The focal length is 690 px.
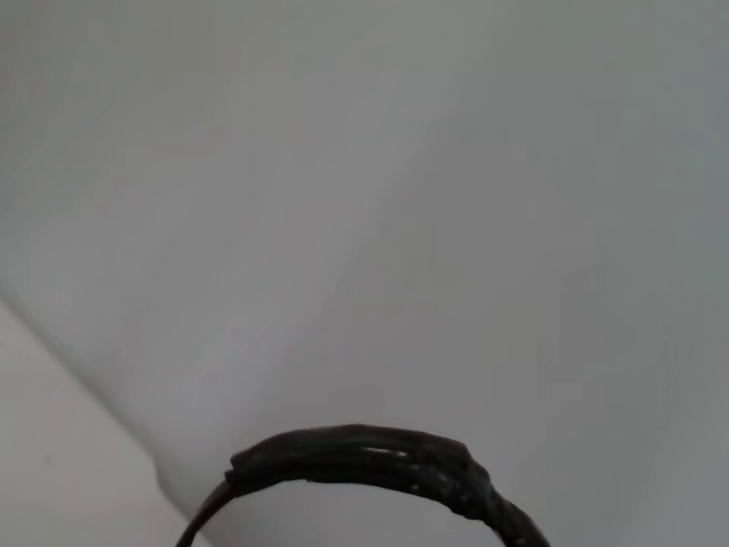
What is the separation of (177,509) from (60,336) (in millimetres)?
243

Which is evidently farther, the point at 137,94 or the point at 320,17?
the point at 137,94

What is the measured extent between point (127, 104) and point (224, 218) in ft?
0.62

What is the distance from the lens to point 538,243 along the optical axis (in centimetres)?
46.5

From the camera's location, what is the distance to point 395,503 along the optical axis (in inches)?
19.16

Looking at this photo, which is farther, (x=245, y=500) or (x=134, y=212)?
(x=134, y=212)

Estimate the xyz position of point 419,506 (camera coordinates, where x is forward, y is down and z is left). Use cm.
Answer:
(47.7, 15.9, -3.3)

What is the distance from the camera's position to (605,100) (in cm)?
45.9

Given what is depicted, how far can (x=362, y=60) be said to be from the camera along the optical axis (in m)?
0.56

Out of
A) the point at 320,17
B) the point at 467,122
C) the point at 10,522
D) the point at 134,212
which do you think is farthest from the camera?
the point at 134,212

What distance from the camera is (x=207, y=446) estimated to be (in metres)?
0.58

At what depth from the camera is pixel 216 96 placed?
0.64m

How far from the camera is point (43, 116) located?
764 mm

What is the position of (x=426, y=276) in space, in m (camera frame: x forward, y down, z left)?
(0.503, 0.001, -0.040)

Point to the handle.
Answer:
(376, 457)

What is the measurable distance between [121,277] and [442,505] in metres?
0.38

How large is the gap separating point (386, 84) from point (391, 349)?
0.21 metres

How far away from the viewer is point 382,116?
545mm
